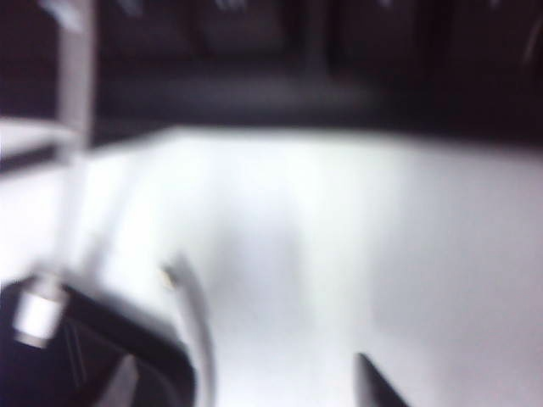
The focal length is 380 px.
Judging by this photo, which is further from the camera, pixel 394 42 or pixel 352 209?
pixel 352 209

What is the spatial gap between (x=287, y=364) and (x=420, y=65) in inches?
3.91

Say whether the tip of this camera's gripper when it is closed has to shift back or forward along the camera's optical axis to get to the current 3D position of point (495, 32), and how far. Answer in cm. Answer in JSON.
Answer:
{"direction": "back", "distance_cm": 2.3}

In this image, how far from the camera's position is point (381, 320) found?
0.386 feet

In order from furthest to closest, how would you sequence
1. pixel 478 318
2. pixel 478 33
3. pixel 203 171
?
pixel 203 171
pixel 478 318
pixel 478 33

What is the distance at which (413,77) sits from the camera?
0.259 feet

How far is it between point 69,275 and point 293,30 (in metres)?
0.125

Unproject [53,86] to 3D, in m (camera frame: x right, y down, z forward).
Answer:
(-0.067, -0.035, 0.114)

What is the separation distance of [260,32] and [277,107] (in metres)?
0.017

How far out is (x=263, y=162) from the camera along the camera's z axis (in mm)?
123

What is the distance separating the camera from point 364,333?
12.0cm

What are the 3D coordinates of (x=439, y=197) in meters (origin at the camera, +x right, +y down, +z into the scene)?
(0.045, -0.002, 0.108)

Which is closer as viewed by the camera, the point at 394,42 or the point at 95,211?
the point at 394,42

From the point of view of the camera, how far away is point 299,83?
87mm

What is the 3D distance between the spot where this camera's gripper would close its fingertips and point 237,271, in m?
0.039

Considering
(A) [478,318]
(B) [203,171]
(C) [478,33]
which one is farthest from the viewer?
(B) [203,171]

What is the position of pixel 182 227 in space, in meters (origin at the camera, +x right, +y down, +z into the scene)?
(-0.034, 0.008, 0.135)

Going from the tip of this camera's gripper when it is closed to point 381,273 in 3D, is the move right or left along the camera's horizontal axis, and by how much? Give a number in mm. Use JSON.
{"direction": "right", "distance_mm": 40}

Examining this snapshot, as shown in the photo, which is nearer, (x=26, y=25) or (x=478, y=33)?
(x=478, y=33)

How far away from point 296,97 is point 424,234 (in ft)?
0.180

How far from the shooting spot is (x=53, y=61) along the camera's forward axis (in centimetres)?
11.1

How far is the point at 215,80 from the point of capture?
0.310 ft

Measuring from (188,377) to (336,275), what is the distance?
0.066 m

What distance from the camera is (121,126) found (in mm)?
114

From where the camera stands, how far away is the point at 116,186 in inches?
5.55

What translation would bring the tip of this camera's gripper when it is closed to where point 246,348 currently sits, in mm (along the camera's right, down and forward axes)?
(-2, 12, 38)

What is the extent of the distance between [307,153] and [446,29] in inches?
2.06
